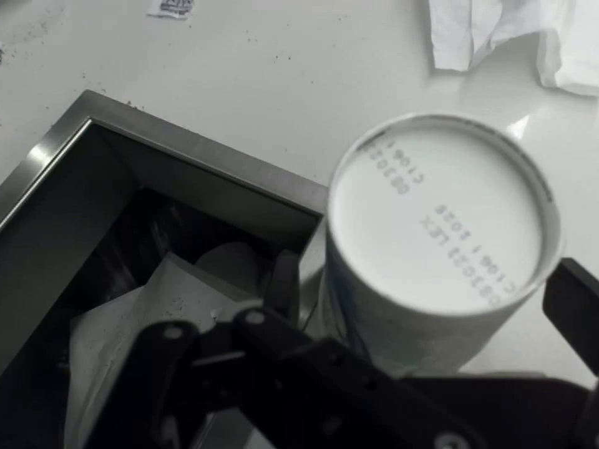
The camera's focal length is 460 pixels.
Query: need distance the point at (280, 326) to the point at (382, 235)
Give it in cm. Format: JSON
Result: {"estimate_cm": 3.5}
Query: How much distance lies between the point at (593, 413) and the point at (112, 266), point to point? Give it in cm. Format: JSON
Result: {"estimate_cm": 46.0}
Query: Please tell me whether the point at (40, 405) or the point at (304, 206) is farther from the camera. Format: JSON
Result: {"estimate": "point at (40, 405)"}
